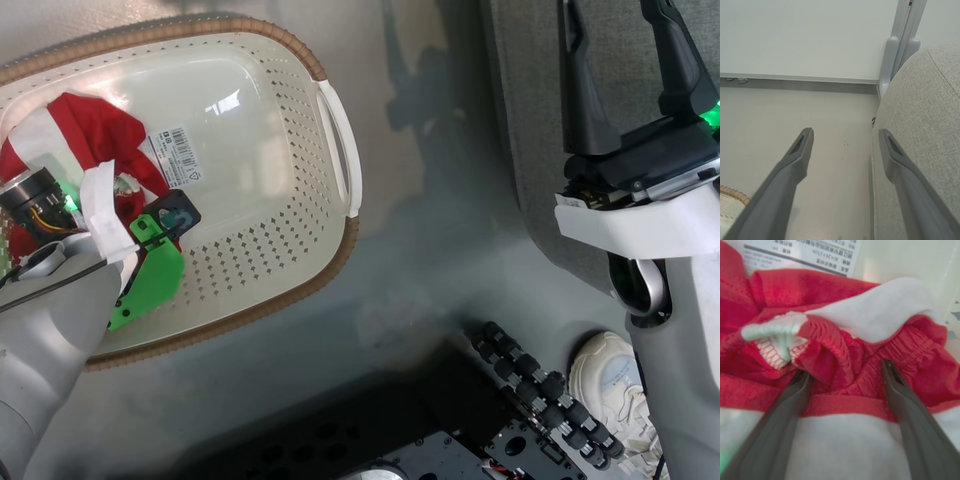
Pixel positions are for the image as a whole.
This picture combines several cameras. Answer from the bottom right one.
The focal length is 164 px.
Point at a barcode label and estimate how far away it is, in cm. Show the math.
Pixel: (804, 253)
Opposite edges: (742, 258), (856, 258)
Size in the image = 856 - 742 = 114 px
Physical size: about 6.8 cm
Depth = focal length * physical size / size in the image = 164 * 6.8 / 114 = 9.8 cm
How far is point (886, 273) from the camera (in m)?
0.110
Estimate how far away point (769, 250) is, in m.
0.092
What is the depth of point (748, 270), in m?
0.093
